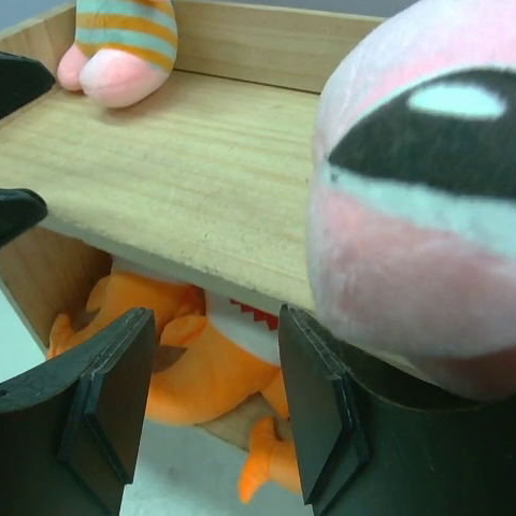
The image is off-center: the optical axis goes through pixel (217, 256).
Question: To reach the striped outfit, what x, y, z offset in metres should be added to the fingertip position? Axes are the camera's: x forward, y left, z up.
Answer: 0.130, 0.049, 0.171

Question: Could you work out the 3D offset from the gripper's fingertips to the upper-centre striped doll? Three numbers please, in metres, along the camera axes: x forward, y left, z up.
Answer: 0.130, 0.062, 0.150

